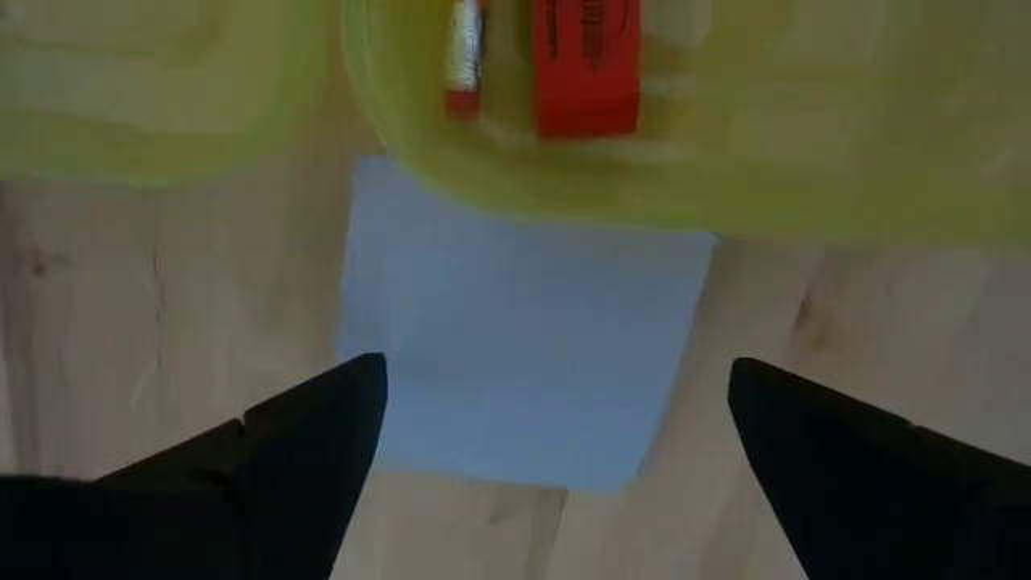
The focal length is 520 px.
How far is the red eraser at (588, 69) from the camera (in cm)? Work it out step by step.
Actual size ≈ 1.9 cm
Edge pixels: (537, 69), (638, 69)
Apparent size = 638 − 537 = 101 px
Depth = focal length × actual size / apparent size = 520 × 1.9 / 101 = 9.8 cm
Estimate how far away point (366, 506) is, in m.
0.134
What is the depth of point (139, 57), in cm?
9.8
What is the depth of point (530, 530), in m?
0.140
